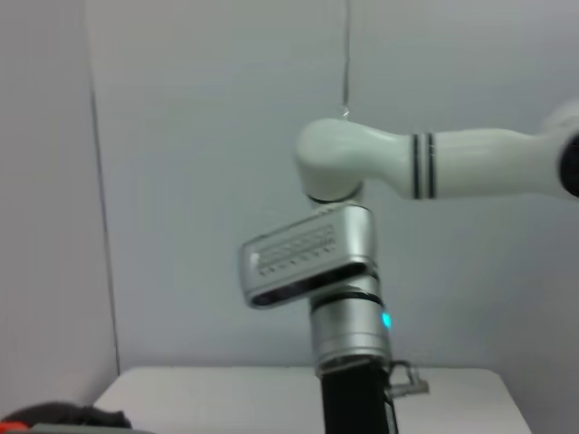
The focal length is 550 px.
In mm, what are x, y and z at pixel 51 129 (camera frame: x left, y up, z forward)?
(334, 131, 799)

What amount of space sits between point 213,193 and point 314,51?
258 mm

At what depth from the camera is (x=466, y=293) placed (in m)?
0.822

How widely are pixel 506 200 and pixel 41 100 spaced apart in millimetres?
669

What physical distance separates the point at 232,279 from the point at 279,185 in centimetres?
16.9

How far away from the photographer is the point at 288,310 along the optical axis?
862 millimetres

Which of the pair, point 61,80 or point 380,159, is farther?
point 61,80

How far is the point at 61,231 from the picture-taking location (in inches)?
31.33

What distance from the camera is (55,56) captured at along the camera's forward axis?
2.609 feet

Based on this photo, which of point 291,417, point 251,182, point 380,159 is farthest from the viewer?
point 251,182

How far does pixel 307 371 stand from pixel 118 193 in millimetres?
406

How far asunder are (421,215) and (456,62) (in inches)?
8.55

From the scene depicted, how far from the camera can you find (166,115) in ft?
2.750

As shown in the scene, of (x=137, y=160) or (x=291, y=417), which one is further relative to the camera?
(x=137, y=160)

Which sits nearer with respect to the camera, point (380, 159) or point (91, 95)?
point (380, 159)

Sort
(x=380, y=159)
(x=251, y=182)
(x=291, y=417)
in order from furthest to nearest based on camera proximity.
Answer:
1. (x=251, y=182)
2. (x=291, y=417)
3. (x=380, y=159)

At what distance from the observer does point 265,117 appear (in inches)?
32.07

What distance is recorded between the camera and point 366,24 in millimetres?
767

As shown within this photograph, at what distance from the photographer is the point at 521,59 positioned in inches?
29.44

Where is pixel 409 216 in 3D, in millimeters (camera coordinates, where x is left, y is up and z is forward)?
(-184, 6, 809)

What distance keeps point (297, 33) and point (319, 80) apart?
7.3cm

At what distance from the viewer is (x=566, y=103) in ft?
2.459

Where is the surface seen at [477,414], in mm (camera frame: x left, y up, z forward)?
(-247, -248, 712)
